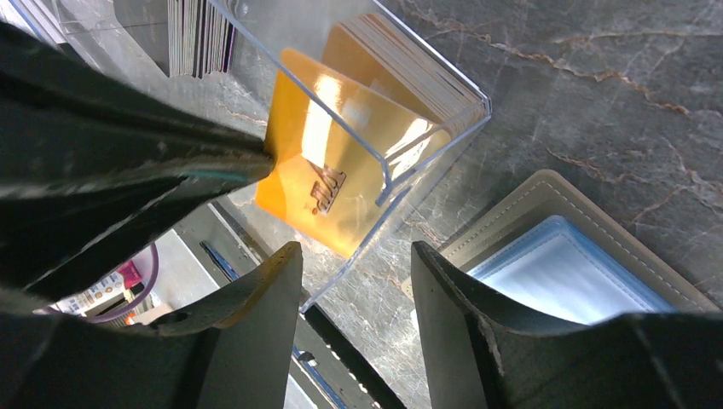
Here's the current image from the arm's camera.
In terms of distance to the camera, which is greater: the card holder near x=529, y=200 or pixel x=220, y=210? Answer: Pixel x=220, y=210, I'd say.
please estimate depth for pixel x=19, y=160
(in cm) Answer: Pixel x=19, y=160 sits about 6.2cm away.
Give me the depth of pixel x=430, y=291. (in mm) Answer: Looks like 110mm.
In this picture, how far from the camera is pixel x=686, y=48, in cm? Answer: 8.9cm or so.
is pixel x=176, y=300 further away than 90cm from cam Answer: No.
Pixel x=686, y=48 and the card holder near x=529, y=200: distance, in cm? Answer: 5.5cm or so.
